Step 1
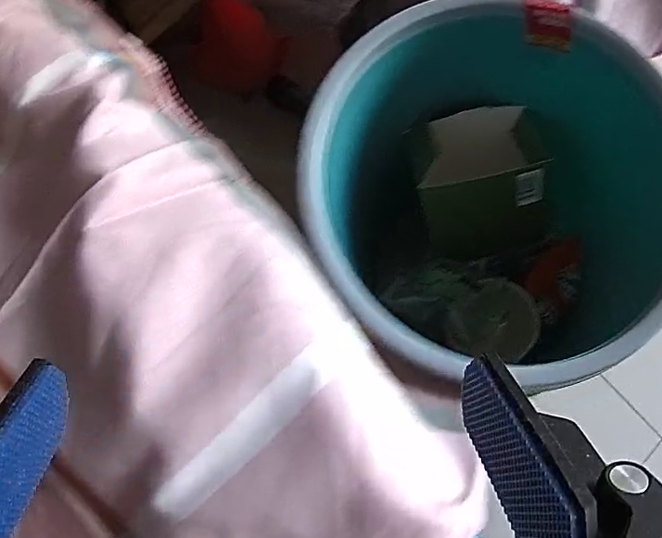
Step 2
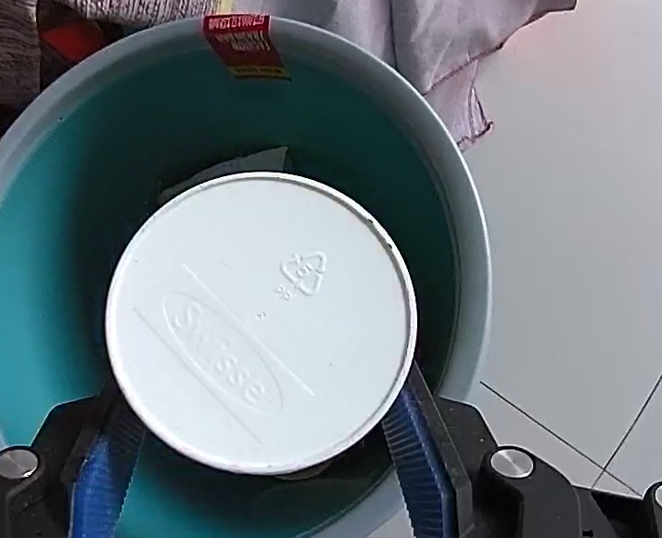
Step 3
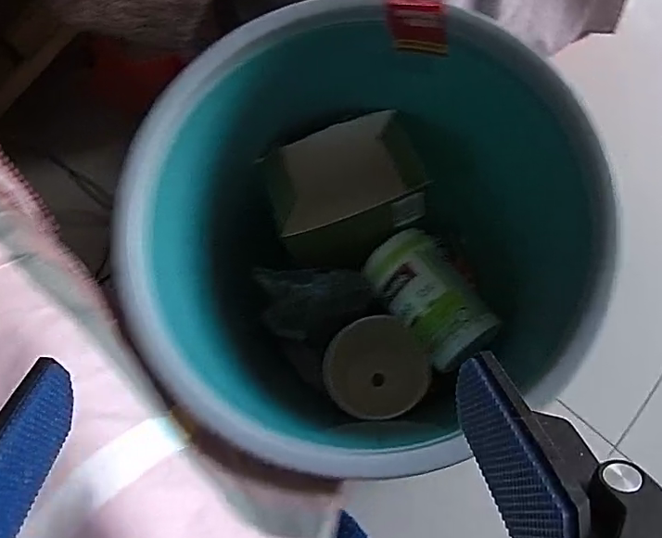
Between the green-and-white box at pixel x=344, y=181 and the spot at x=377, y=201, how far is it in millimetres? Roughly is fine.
24 mm
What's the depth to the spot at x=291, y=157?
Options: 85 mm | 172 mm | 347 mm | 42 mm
347 mm
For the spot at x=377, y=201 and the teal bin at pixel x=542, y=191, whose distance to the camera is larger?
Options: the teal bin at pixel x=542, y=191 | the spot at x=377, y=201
the spot at x=377, y=201
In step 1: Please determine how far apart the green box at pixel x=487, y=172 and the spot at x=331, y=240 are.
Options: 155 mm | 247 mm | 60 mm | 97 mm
155 mm
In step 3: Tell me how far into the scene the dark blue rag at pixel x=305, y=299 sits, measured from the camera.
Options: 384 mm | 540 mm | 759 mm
384 mm
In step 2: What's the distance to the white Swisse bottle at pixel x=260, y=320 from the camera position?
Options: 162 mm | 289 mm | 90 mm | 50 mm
90 mm
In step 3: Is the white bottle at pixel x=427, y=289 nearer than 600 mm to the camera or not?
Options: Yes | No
Yes
